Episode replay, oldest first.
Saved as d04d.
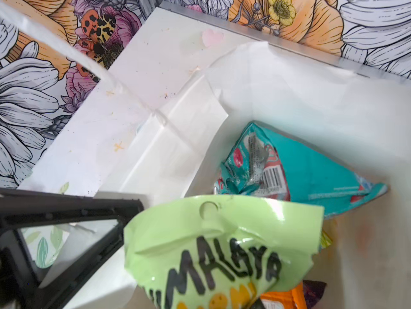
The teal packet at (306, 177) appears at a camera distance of 14cm.
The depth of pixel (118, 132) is 47cm.
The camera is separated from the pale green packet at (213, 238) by 8cm.
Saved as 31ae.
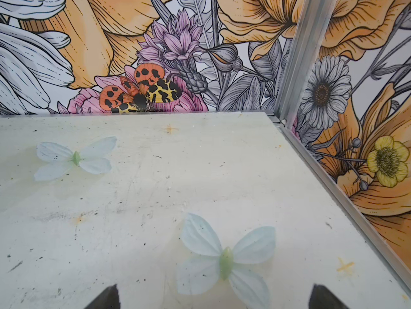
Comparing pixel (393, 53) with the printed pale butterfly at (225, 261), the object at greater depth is pixel (393, 53).
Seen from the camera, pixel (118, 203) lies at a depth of 25cm.
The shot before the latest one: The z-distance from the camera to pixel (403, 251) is 12cm.
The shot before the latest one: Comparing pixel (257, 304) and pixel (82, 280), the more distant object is pixel (82, 280).
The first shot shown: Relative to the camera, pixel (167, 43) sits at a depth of 54cm.
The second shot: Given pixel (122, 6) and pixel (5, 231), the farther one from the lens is pixel (122, 6).
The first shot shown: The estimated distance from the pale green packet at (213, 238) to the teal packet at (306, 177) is 9cm.
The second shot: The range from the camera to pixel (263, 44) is 43cm.
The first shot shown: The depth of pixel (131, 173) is 13cm.
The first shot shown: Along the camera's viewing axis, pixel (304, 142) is 17cm out.
